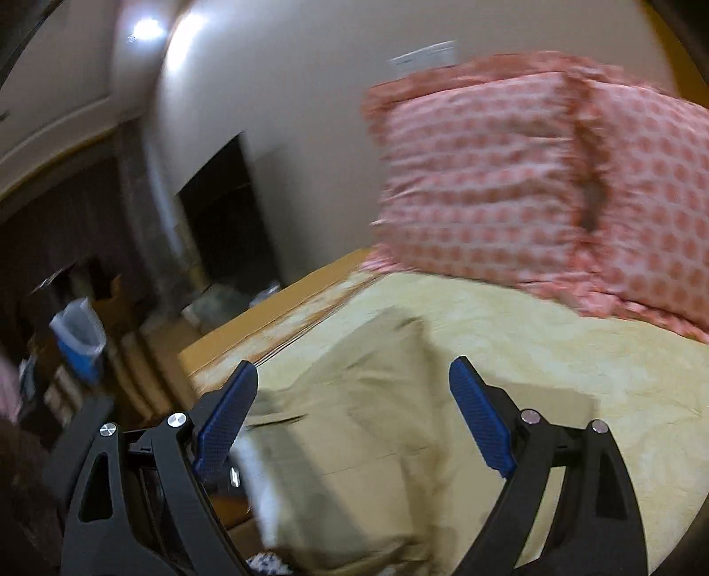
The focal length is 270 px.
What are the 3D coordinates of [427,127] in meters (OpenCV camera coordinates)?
(0.152, -0.342, 0.484)

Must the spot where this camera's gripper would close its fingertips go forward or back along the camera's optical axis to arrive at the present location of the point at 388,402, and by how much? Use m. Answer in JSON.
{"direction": "forward", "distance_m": 0.121}

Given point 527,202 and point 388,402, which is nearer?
point 388,402

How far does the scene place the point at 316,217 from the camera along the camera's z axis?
99.1 centimetres

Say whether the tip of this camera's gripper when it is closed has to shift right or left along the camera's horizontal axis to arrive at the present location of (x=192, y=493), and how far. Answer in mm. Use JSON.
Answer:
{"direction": "left", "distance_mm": 39}

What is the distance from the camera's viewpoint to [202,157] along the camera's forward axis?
4.591 feet

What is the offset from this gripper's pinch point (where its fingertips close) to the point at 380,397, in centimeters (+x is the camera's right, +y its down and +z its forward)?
(2.4, 7.1, 12.7)

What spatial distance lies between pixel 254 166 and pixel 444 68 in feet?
3.058

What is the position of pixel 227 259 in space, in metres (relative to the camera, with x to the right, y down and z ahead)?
(-0.654, -0.155, 1.281)

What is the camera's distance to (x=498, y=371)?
27.6 centimetres

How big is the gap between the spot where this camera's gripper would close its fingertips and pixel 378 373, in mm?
162

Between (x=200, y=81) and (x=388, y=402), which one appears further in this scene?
(x=200, y=81)

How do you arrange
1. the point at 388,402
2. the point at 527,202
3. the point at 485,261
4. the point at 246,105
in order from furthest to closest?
the point at 246,105
the point at 485,261
the point at 527,202
the point at 388,402

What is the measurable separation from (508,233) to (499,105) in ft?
0.822

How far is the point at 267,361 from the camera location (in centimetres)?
41.1

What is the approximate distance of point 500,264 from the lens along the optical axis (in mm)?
443

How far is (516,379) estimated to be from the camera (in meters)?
0.257

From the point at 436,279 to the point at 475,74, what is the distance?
46.2 centimetres

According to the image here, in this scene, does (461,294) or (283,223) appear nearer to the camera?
(461,294)

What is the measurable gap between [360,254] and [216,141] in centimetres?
117.1

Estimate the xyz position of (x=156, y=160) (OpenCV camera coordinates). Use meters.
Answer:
(-2.087, -1.354, 2.031)

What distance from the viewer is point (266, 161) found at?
1.017 m

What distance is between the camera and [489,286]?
44.9 centimetres

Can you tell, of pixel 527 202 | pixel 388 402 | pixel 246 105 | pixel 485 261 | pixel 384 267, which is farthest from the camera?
pixel 246 105

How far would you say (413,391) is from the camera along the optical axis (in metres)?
0.256

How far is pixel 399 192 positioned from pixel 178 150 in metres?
2.055

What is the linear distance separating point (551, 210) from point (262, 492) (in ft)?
1.789
